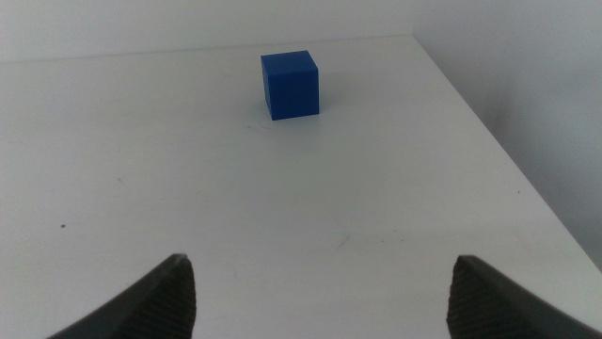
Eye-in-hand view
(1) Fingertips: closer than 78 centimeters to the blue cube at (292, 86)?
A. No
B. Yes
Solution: B. Yes
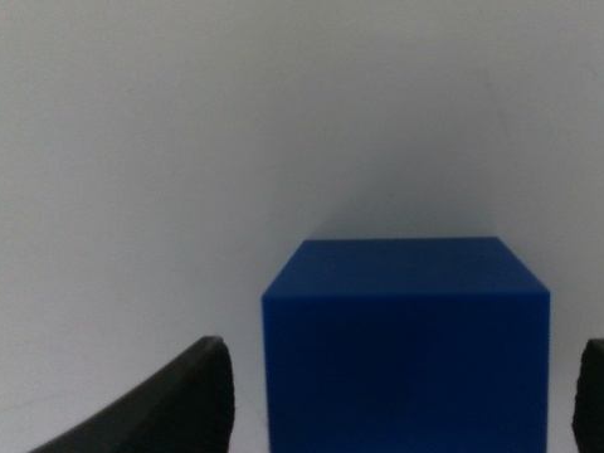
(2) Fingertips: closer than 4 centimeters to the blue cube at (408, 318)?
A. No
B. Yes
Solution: B. Yes
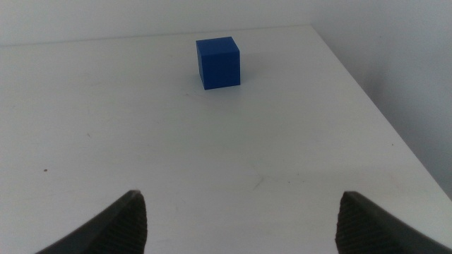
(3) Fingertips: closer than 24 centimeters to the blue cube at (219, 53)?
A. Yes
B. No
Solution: B. No
